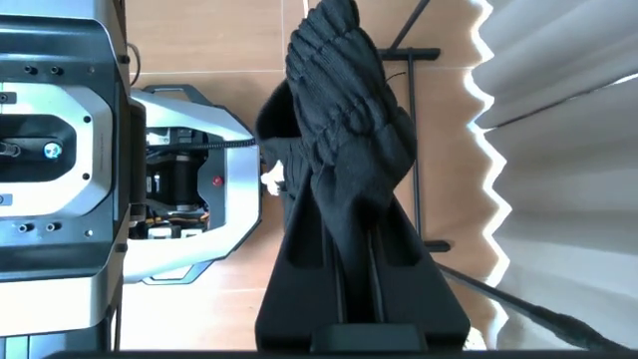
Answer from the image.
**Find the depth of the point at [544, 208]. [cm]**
I'd estimate 102.8 cm.

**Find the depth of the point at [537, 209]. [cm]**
I'd estimate 105.9 cm.

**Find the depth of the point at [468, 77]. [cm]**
I'd estimate 129.0 cm.

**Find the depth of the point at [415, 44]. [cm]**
I'd estimate 129.1 cm.

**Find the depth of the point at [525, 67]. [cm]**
I'd estimate 101.7 cm.

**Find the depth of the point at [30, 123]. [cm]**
I'd estimate 33.5 cm.

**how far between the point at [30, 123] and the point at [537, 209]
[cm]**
The distance is about 128.2 cm.

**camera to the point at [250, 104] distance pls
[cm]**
I'd say 122.0 cm.

